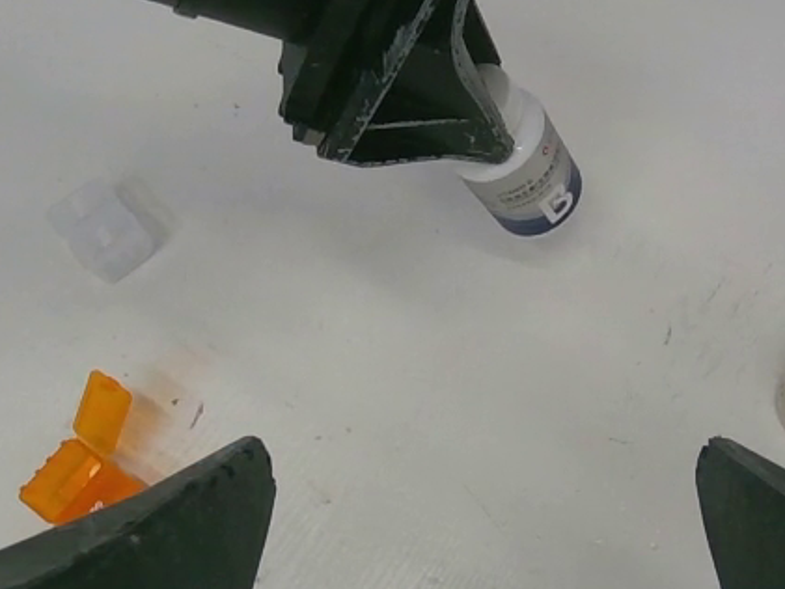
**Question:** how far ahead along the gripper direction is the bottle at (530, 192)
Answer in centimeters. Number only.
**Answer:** 20.3

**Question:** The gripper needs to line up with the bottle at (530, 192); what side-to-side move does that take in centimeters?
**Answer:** 1.9 to the right

